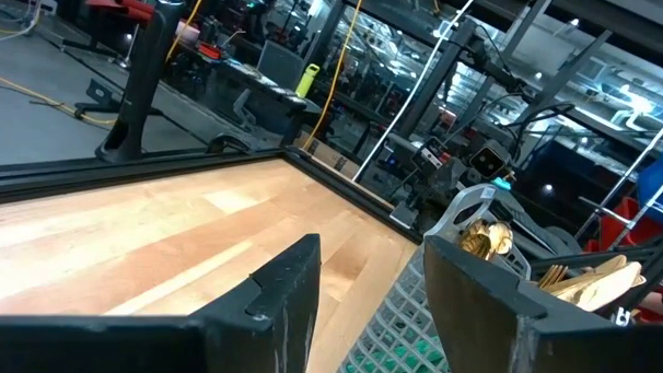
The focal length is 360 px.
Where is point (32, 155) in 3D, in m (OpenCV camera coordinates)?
(-1.500, -0.153, 1.754)

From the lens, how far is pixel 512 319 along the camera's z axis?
0.06 m

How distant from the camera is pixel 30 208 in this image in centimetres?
31.3

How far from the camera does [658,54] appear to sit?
270.0cm

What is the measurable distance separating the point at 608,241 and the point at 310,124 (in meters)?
1.99

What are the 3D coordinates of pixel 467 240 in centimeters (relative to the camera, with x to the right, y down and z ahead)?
(20.9, 8.3, 54.3)

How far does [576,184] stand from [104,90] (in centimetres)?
398.6

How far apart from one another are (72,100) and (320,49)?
216.4 centimetres

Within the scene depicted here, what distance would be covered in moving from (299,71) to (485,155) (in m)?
2.69

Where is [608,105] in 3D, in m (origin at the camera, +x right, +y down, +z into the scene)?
(2.436, -0.711, 3.085)

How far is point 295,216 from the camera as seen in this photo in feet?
1.90

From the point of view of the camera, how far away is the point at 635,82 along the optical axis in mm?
2992

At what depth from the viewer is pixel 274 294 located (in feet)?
0.22

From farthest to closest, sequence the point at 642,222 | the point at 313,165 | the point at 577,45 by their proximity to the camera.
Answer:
the point at 577,45 → the point at 642,222 → the point at 313,165

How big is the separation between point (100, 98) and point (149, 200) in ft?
9.46

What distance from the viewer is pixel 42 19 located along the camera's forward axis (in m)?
3.53

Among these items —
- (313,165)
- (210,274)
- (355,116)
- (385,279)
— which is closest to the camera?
(210,274)

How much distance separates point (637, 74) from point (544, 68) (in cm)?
74.8

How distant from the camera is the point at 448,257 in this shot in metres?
0.09

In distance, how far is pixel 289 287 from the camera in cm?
6.9

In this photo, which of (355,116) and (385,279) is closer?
(385,279)

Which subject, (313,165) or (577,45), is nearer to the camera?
(313,165)
